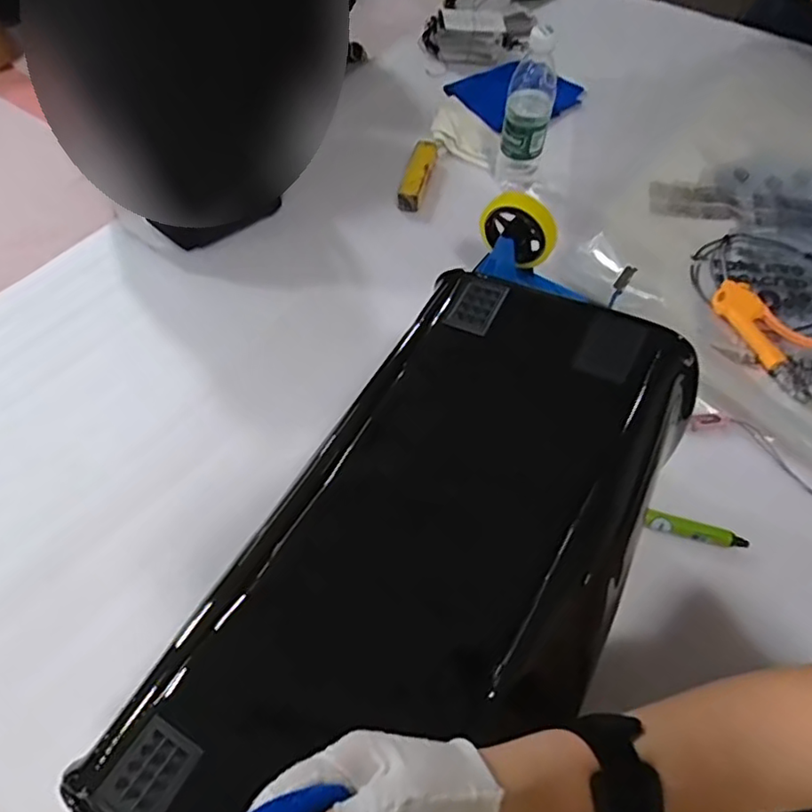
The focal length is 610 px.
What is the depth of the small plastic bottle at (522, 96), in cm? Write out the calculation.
Opposite edges: (544, 24), (514, 188)
True span ≈ 23.2 cm
Span in the image = √((544 − 514)² + (188 − 24)²) = 167 px
Depth = focal length × true span ÷ span in the image = 610 × 23.2 ÷ 167 = 84.7 cm
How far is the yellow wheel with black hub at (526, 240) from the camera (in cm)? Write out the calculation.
Opposite edges: (485, 207), (554, 247)
True span ≈ 9.6 cm
Span in the image = √((554 − 485)² + (247 − 207)²) = 80 px
Depth = focal length × true span ÷ span in the image = 610 × 9.6 ÷ 80 = 73.2 cm
